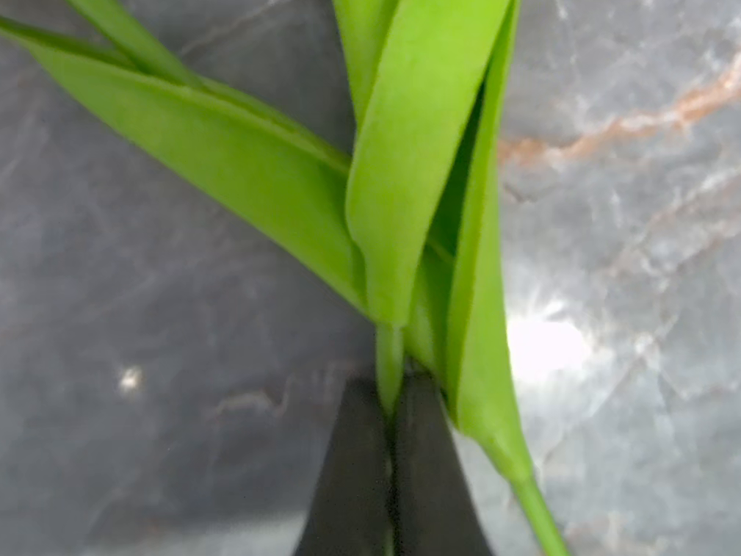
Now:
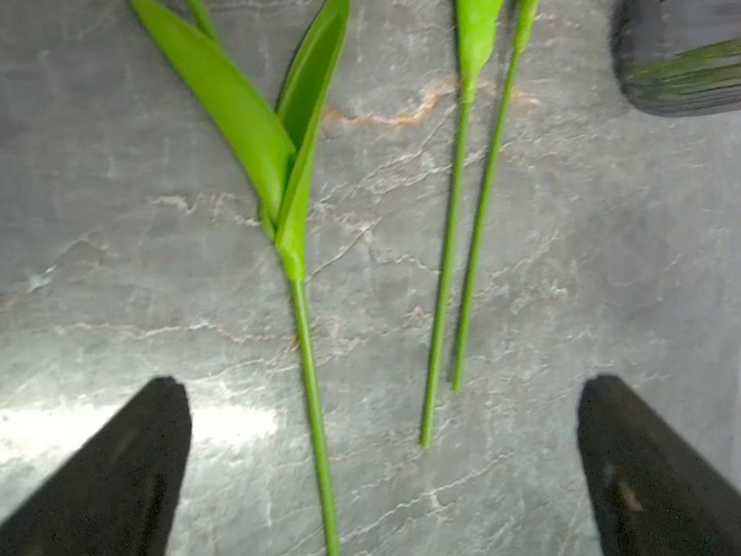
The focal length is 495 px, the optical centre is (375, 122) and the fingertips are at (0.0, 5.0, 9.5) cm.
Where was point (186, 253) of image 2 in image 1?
[293, 476]
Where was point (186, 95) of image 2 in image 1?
[214, 216]
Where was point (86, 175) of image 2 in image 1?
[89, 402]
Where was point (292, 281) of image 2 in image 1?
[513, 479]
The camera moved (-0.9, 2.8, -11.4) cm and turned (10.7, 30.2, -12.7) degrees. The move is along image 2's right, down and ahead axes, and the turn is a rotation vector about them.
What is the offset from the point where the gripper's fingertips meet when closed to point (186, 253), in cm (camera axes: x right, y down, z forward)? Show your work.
Same point in image 1: (293, 476)
Lens distortion: small
With the camera's turn undone = (293, 476) rotated by (-10.7, -30.2, 12.7) degrees = (-257, 748)
Disparity in y = 748 - 253 = 495 px
Pixels from centre = 748 - 122 = 626 px
Depth = (focal length * move down - pixels from centre * move ahead) / disparity = (495 * 2.8 - 626 * (-11.4)) / 495 = (1386 - (-7136.4)) / 495 = 8522.4 / 495 = 17.2 cm
Right of the camera ~ -6.6 cm
Down from the camera ~ 4.3 cm
Offset = (right, down, depth) - fingertips = (-6.6, 4.3, 17.2) - (0.0, 5.0, 9.5) = (-6.6, -0.7, 7.7) cm
Would the fingertips close on that exact spot? no
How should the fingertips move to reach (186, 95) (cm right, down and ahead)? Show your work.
Same point in image 1: (214, 216)
Lens distortion: small
With the camera's turn undone = (214, 216) rotated by (-10.7, -30.2, 12.7) degrees = (-250, 288)
Disparity in x = -250 - 186 = -436 px
Pixels from centre = -250 - 375 = -625 px
Depth = (focal length * move right - pixels from centre * move ahead) / disparity = (495 * (-0.9) - (-625) * (-11.4)) / (-436) = (-445.5 - 7125) / (-436) = -7570.5 / (-436) = 17.4 cm
Right of the camera = (x - centre x) * depth / focal length = (186 - 375) * 17.4 / 495 = -6.6 cm
Down from the camera = (y - centre y) * depth / focal length = (95 - 122) * 17.4 / 495 = -0.9 cm
Offset = (right, down, depth) - fingertips = (-6.6, -0.9, 17.4) - (0.0, 5.0, 9.5) = (-6.6, -5.9, 7.9) cm
Would the fingertips close on that exact spot? no
